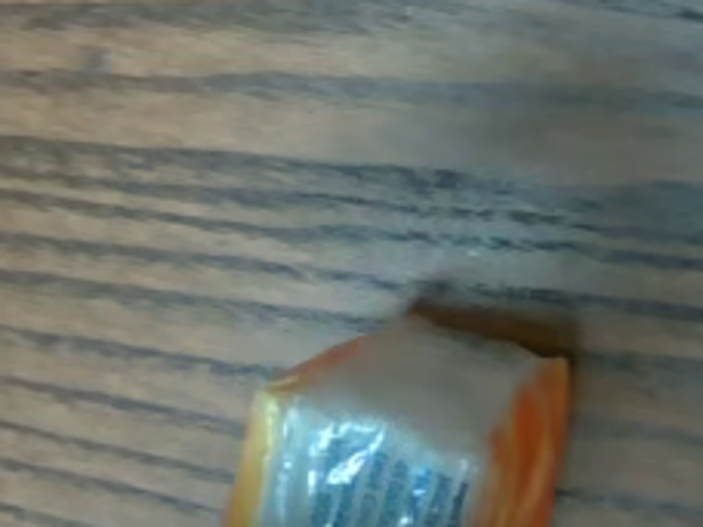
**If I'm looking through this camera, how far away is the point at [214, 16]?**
6 inches from the camera.

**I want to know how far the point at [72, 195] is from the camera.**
Estimated at 6 inches.

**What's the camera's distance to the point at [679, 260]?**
Depth: 5 inches.

